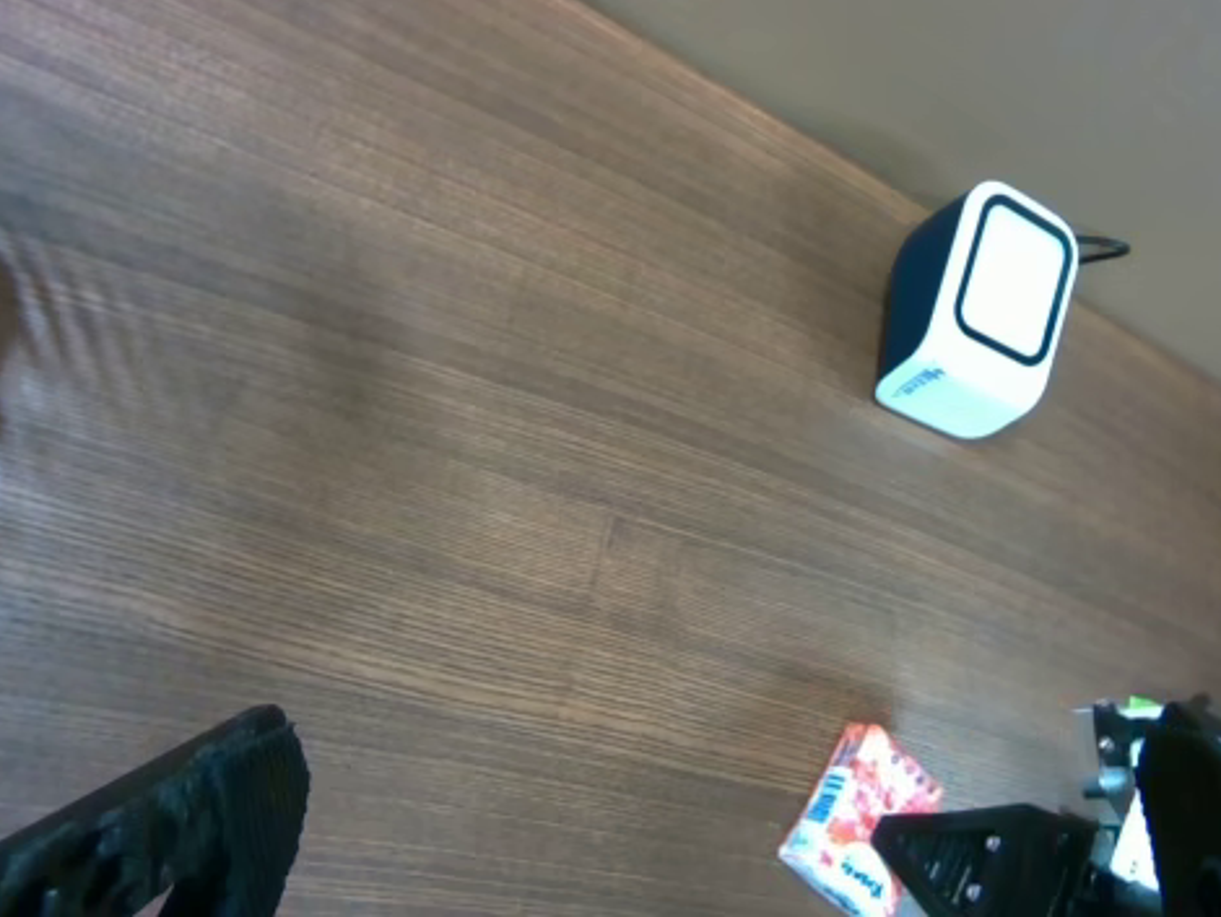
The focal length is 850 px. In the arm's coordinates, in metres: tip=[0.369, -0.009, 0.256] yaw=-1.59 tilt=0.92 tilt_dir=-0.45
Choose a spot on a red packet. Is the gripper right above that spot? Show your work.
Red packet: at (871, 785)
Where the gripper would land: (379, 753)
Offset right in the image ≈ 0.224 m
Offset up in the image ≈ -0.012 m
Image right, in the arm's axes = (cos(yaw), sin(yaw)) = (cos(-1.59), sin(-1.59)) = (-0.019, -1.000)
Image up, in the arm's axes = (-sin(yaw), cos(yaw)) = (1.000, -0.019)
Move = offset right · image right + offset up · image up = 0.224 · (-0.019, -1.000) + (-0.012) · (1.000, -0.019) = (-0.016, -0.224) m
Goal = tip + move = (0.369, -0.009) + (-0.016, -0.224) = (0.353, -0.233) m
Distance to move = √((-0.016)² + (-0.224)²) = 0.225 m
Lined up (within 0.02 m)? 0.225 ≥ 0.02, so no
